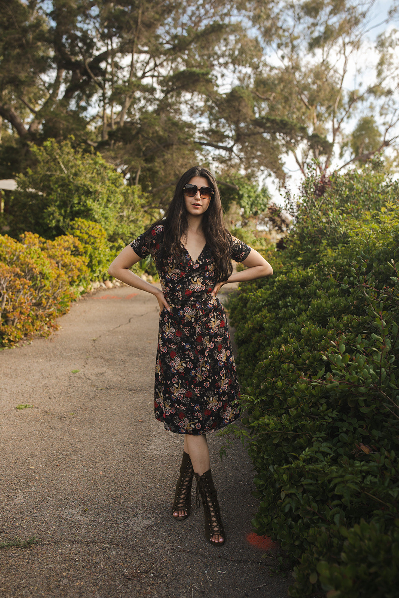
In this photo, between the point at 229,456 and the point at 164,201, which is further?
the point at 164,201

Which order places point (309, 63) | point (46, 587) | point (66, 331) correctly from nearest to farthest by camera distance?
point (46, 587) < point (66, 331) < point (309, 63)

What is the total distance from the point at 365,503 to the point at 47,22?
19487 millimetres

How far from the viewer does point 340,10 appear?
64.3 feet

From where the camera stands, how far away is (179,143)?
46.2 ft

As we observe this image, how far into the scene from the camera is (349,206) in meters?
4.71

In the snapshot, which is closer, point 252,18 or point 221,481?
point 221,481

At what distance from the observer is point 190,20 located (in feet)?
49.5

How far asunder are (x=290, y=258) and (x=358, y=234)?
1.50 meters

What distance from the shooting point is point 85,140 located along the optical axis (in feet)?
43.0

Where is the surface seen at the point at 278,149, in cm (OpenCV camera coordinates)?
(352, -663, 1672)

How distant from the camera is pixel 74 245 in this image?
823 cm

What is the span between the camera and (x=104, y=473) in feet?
8.70

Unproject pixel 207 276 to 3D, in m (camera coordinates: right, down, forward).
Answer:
(0.05, -0.13, 2.23)

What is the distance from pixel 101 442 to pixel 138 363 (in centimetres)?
176

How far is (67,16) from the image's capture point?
1321cm

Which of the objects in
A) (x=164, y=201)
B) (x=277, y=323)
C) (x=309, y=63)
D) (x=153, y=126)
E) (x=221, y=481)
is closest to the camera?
(x=221, y=481)

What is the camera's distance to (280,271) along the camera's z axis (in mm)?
4449

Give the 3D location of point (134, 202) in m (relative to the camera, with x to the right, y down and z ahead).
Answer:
(-2.01, -3.01, 11.67)

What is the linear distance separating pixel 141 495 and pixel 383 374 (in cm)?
174

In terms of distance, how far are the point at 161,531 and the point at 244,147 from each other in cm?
1680

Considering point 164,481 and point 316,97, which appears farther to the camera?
point 316,97

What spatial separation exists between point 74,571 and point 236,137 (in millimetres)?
17104
